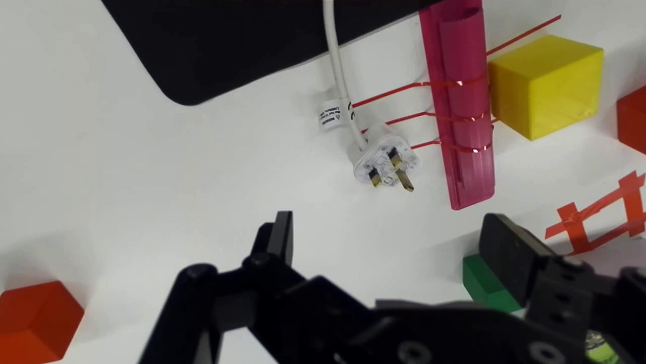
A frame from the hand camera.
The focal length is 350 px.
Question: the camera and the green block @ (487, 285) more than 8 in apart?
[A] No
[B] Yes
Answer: B

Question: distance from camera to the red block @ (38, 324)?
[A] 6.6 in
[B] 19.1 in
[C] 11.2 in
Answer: C

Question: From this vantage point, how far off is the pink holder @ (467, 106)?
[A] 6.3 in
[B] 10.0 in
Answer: B

